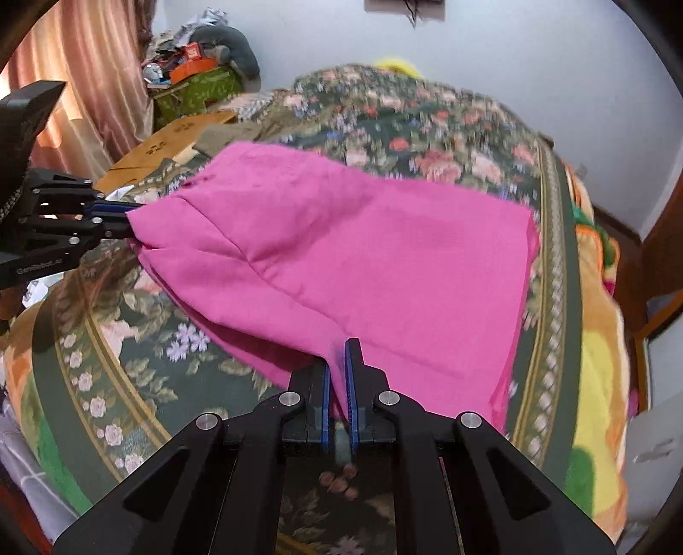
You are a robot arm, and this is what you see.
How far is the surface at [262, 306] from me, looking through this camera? approximately 13.1 cm
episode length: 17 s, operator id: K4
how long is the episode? The episode is 17 s long.
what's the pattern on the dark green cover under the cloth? flowers and leaves
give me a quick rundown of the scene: A gripper in the foreground is pinching the near edge of a pink cloth laid on a table or bed with a patterned cover. Another gripper holds the cloth's left corner. Behind it are a plain pale wall, a curtain and a pile of assorted items in the back left corner.
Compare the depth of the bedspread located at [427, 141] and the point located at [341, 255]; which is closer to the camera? the point located at [341, 255]
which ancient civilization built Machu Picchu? Machu Picchu was built by the Inca.
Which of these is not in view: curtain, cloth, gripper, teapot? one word Teapot
